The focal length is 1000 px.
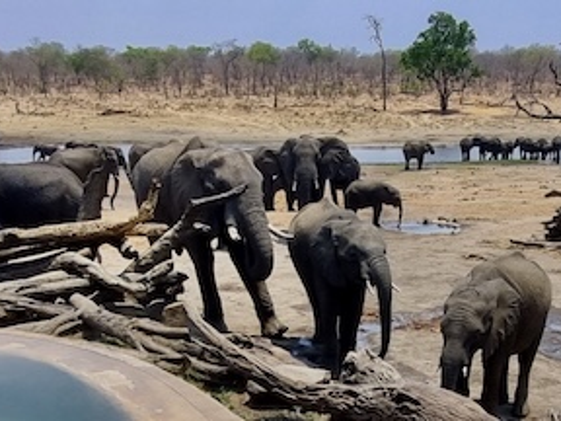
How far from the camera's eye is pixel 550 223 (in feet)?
53.9

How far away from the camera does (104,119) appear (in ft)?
146

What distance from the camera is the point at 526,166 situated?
1240 inches

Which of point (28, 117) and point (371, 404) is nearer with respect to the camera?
point (371, 404)

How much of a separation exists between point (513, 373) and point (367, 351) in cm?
234

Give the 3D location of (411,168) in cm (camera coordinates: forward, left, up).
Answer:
(3024, -405, 128)

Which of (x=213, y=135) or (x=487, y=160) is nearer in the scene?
(x=487, y=160)

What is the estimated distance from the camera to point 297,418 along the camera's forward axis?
6243 mm

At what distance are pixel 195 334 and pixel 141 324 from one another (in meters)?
0.56

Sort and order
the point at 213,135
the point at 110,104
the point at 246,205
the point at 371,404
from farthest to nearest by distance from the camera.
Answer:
the point at 110,104
the point at 213,135
the point at 246,205
the point at 371,404

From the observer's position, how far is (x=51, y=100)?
5563cm

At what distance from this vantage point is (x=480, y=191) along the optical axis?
949 inches

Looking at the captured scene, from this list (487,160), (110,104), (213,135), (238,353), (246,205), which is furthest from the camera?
(110,104)

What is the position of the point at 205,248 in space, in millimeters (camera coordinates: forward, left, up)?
(9278, 679, -351)

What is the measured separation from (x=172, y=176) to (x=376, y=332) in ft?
8.44

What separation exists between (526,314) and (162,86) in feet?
209

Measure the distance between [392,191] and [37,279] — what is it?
9.45 meters

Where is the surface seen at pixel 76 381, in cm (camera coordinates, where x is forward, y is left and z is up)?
(630, 125, -106)

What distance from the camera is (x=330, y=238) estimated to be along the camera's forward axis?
7633 millimetres

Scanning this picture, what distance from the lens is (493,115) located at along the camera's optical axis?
50.1 meters

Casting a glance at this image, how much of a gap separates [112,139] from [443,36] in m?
19.2

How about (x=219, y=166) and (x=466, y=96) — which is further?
(x=466, y=96)

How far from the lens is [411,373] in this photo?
26.7 ft
